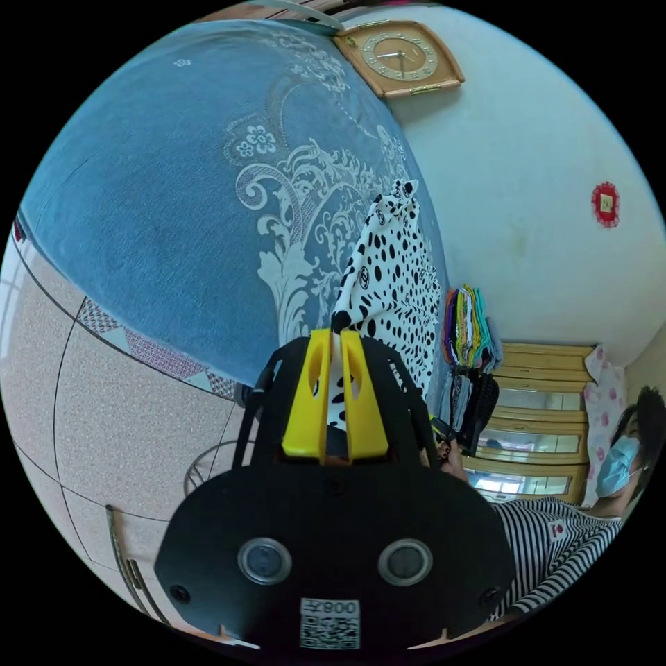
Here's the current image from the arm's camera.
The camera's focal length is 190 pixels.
Input: What's the difference between how far the surface at (x=195, y=465) is and how far the polka dot vest @ (x=392, y=284) is from the camera? Use a full sentence.
Output: Along the optical axis, the surface at (x=195, y=465) is offset behind the polka dot vest @ (x=392, y=284) by 5.8 inches.
Input: What's the difference between how far the surface at (x=282, y=167) is and how far the surface at (x=213, y=237) is from the camera? Use a full sentence.
Output: Along the optical axis, the surface at (x=282, y=167) is offset behind the surface at (x=213, y=237) by 1.8 inches.
Input: What's the difference between how far the surface at (x=476, y=424) is and how far the surface at (x=256, y=238) is from the camera? Use a full sentence.
Output: Along the optical axis, the surface at (x=476, y=424) is offset behind the surface at (x=256, y=238) by 34.6 inches.
Input: What's the difference between how far the surface at (x=462, y=343) is and how far the surface at (x=227, y=370) is from the camera? Use a full sentence.
Output: Along the optical axis, the surface at (x=462, y=343) is offset behind the surface at (x=227, y=370) by 33.9 inches.
Input: Please give distance of the polka dot vest @ (x=392, y=284) from the surface at (x=476, y=424). Use a full sentence.
Output: The segment joining the polka dot vest @ (x=392, y=284) and the surface at (x=476, y=424) has a length of 49.0 inches.
